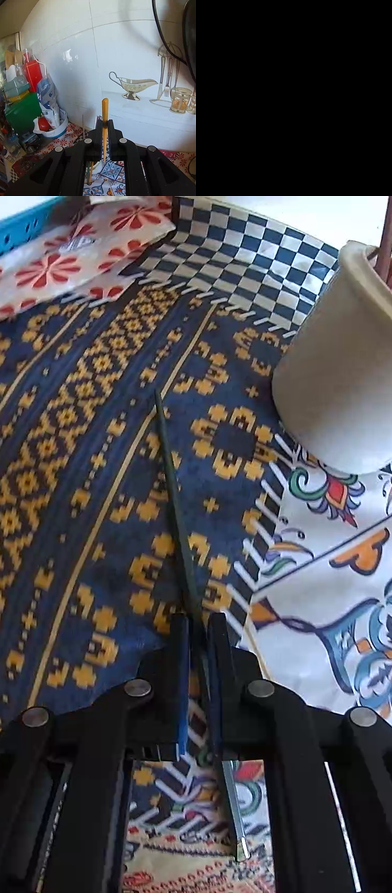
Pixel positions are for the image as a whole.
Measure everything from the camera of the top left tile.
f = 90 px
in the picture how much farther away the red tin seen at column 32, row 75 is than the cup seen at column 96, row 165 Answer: 20.1cm
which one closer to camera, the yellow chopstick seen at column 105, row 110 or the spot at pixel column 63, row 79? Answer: the yellow chopstick seen at column 105, row 110
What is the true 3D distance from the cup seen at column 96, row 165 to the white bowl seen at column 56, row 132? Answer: 26.4cm
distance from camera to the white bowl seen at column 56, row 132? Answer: 40.7cm
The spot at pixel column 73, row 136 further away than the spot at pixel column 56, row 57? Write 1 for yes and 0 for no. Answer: 1
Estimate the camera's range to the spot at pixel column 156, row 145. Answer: 27.7cm
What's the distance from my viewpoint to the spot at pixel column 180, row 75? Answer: 14.6cm
